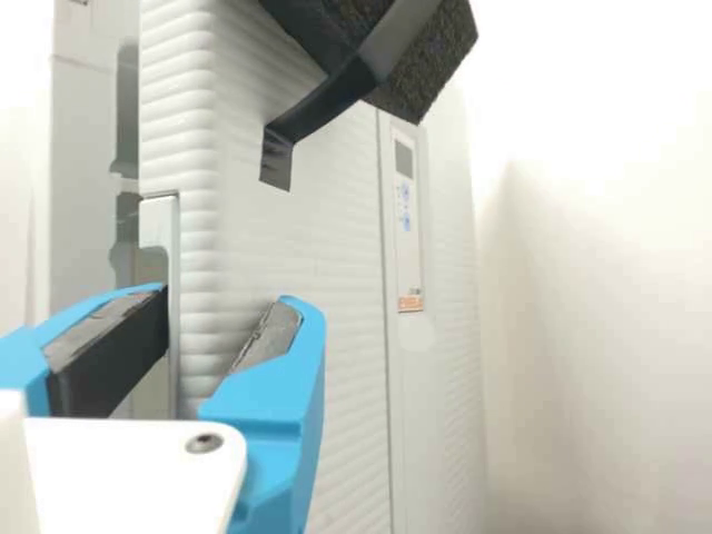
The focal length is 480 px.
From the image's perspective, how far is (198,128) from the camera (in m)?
0.121

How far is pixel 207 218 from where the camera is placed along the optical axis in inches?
4.71

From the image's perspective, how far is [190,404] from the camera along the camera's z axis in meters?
0.117
